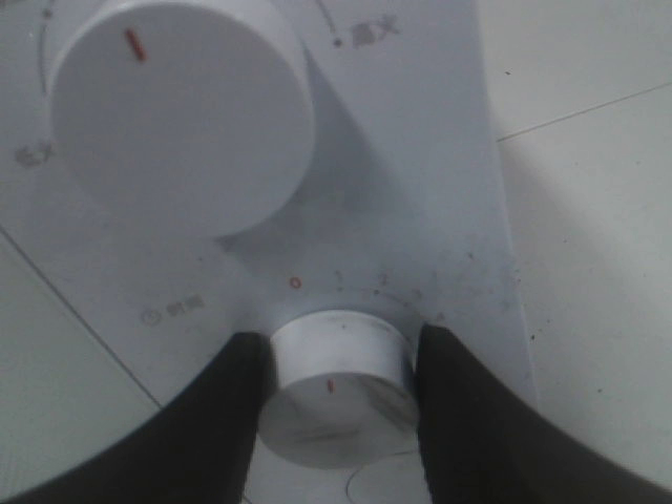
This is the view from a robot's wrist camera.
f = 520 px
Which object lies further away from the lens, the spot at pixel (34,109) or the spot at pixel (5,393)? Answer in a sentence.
The spot at pixel (5,393) is more distant.
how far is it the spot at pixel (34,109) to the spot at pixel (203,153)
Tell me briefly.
About 3.4 cm apart.
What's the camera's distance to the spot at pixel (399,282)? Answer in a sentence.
It's 11.7 cm away.
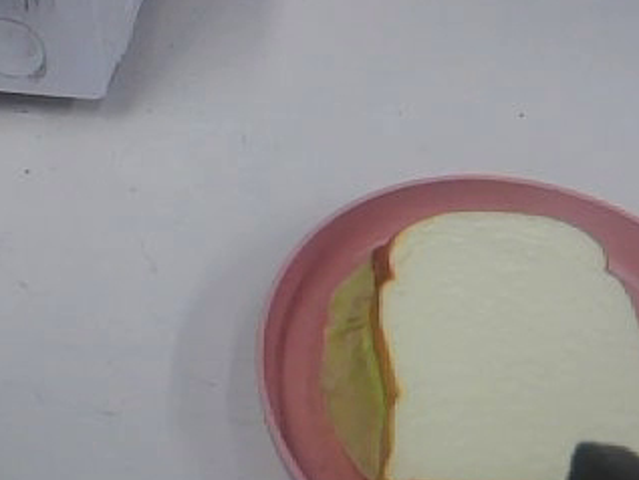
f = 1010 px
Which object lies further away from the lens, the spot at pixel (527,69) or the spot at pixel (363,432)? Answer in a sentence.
The spot at pixel (527,69) is more distant.
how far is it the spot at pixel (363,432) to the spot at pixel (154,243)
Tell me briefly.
About 15.2 cm apart.
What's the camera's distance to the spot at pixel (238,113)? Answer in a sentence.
It's 54.9 cm away.
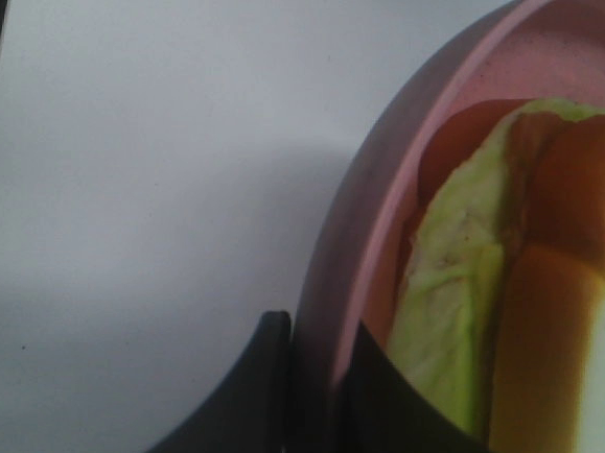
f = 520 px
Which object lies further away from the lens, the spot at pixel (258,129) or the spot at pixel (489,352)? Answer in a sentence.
The spot at pixel (258,129) is more distant.
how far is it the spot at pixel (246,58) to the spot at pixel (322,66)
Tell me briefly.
About 4.8 cm apart.
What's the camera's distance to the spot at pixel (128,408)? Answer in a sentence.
It's 26.0 cm away.
